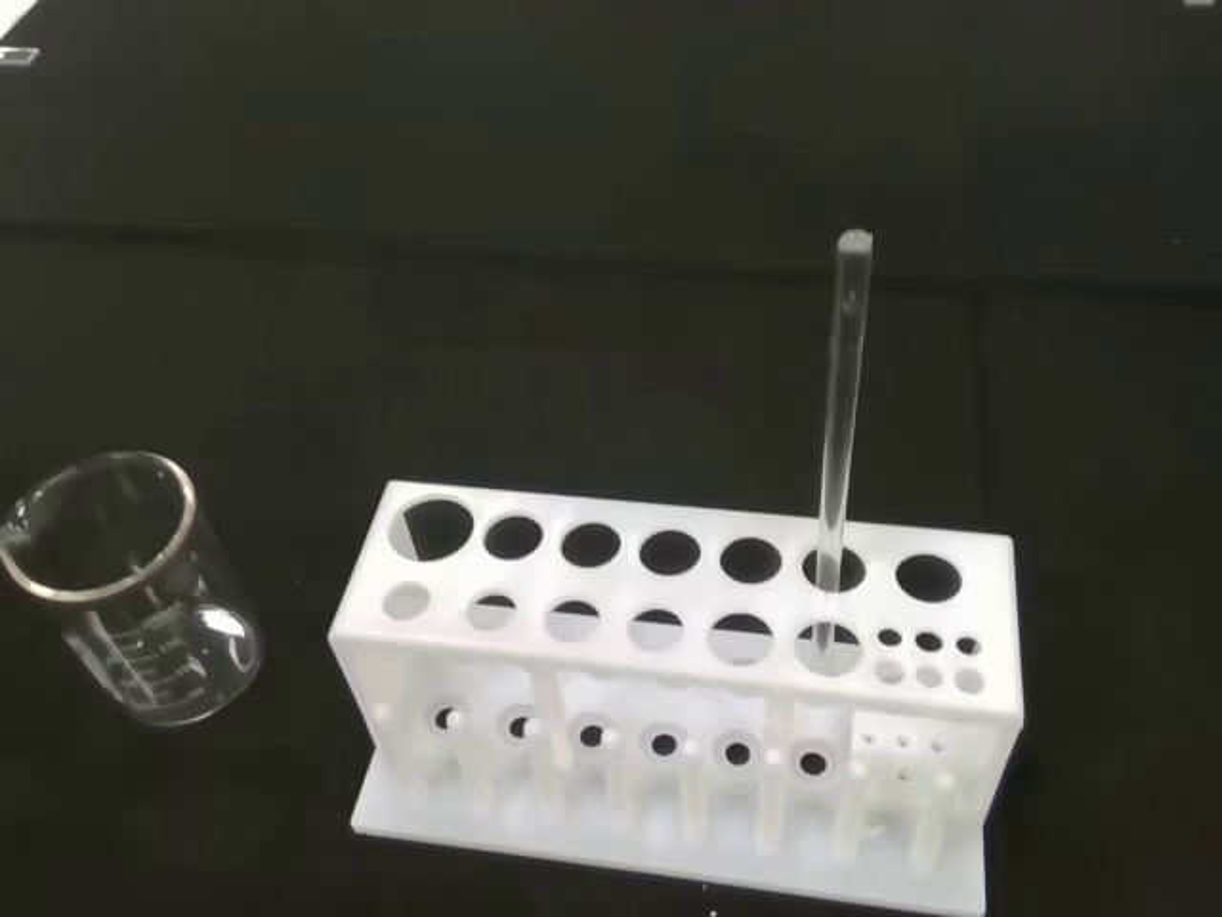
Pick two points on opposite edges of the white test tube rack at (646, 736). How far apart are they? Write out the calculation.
True span ~ 22.6 cm
Edges: (343, 667), (1020, 729)
Apparent span = sqrt((1020 - 343)**2 + (729 - 667)**2) = 680 px
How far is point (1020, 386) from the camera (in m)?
0.57
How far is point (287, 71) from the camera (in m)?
0.81
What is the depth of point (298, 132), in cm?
76.1
